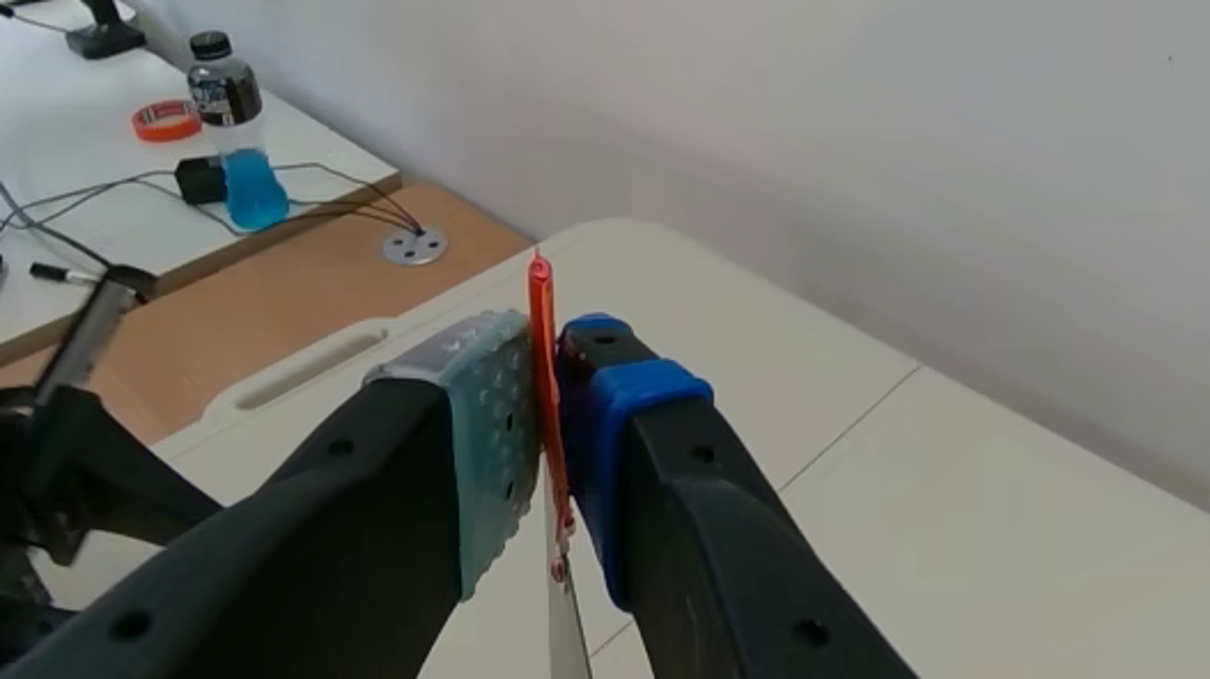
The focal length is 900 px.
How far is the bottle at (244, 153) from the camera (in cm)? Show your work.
Real size ≈ 22.5 cm
Endpoints: (206, 33), (268, 226)
Size in pixels = √((268 - 206)² + (226 - 33)²) = 203 px
Depth = focal length × real size / size in pixels = 900 × 22.5 / 203 = 99.8 cm
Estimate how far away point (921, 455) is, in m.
0.503
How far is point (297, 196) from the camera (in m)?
1.112
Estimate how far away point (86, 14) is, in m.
1.554
